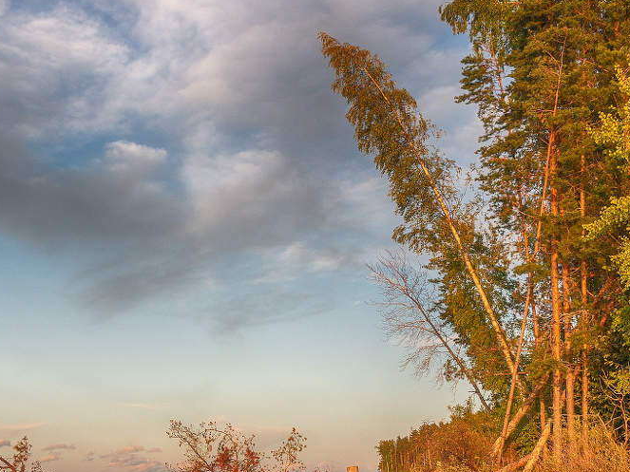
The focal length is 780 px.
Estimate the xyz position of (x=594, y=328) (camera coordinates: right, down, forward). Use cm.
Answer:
(925, 319, 2758)

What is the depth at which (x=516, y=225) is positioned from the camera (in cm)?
3041

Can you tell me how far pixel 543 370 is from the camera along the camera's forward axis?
2723cm

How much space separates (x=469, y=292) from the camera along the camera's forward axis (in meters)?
30.2

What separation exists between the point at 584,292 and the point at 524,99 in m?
7.34

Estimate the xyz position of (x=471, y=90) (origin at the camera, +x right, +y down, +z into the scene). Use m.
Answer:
(5.93, -5.55, 32.13)

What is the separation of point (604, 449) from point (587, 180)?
37.9ft

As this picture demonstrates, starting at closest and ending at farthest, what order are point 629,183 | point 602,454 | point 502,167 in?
point 602,454, point 629,183, point 502,167

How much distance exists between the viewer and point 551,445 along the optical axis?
92.5ft

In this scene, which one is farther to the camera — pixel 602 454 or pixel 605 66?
pixel 605 66

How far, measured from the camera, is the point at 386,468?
45487 mm

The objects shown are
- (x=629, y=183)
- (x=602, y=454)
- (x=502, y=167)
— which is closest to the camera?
(x=602, y=454)

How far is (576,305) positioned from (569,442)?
692cm

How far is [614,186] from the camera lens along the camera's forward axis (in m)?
28.0

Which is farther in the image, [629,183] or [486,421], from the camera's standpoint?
[486,421]

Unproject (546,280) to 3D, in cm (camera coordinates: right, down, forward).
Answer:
(836, 173, 3002)

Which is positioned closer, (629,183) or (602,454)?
(602,454)

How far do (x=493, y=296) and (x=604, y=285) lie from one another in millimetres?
3736

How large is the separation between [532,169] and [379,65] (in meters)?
6.75

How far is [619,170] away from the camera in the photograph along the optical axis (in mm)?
27994

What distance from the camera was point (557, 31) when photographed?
28583 millimetres

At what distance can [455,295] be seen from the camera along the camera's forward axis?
2991cm

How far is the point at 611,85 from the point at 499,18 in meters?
5.43
